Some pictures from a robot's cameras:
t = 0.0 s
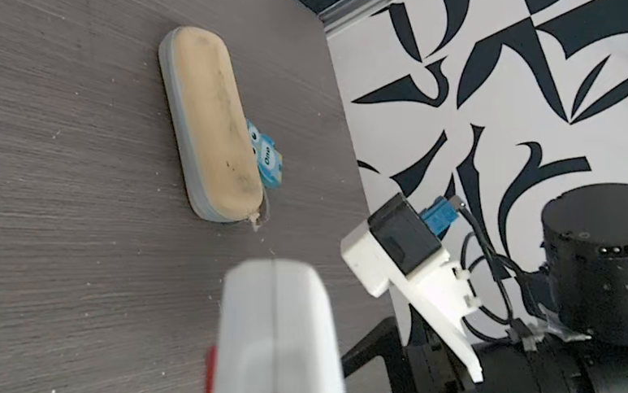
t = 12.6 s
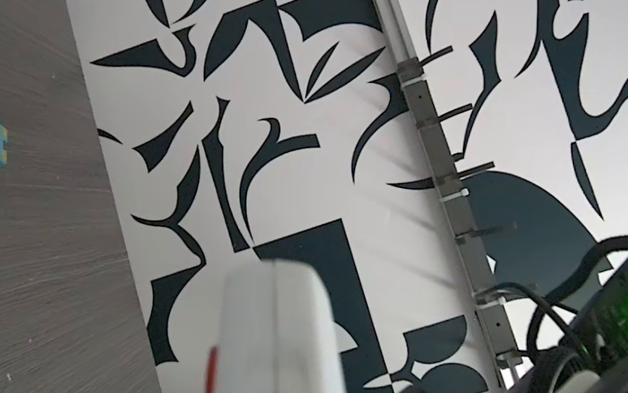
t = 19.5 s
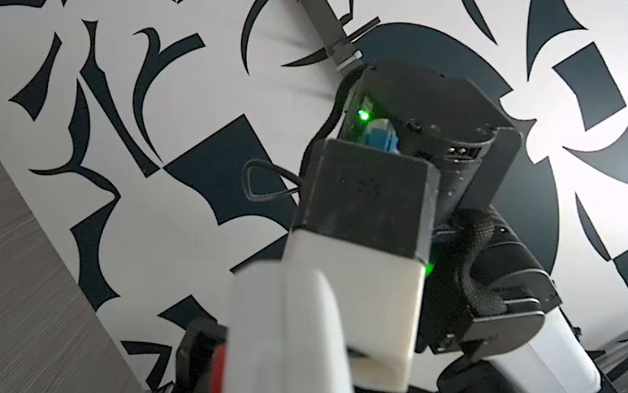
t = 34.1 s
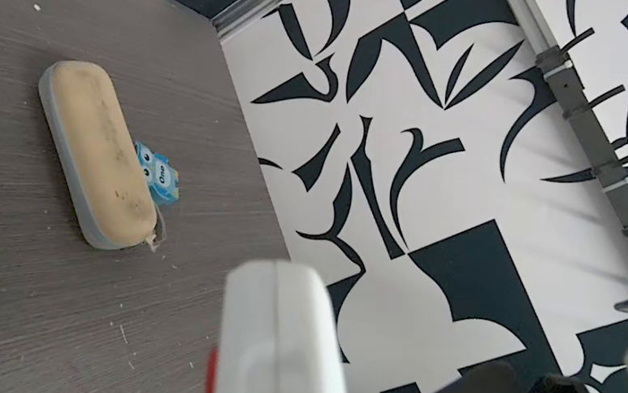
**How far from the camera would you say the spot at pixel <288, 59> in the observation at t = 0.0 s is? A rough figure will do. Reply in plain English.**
Around 0.76 m.

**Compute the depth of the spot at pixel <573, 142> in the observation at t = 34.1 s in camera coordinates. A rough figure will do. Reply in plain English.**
Approximately 0.76 m.

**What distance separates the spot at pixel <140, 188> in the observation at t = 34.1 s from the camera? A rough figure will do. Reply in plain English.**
The depth is 0.52 m.

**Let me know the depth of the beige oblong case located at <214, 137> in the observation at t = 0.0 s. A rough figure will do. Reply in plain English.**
I'd estimate 0.48 m.

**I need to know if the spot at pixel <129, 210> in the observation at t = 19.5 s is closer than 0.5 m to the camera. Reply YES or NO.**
NO

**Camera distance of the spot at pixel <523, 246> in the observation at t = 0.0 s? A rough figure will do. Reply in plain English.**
The camera is 0.79 m from the spot at pixel <523, 246> in the observation at t = 0.0 s.

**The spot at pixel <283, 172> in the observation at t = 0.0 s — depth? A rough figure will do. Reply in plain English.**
Its depth is about 0.65 m.

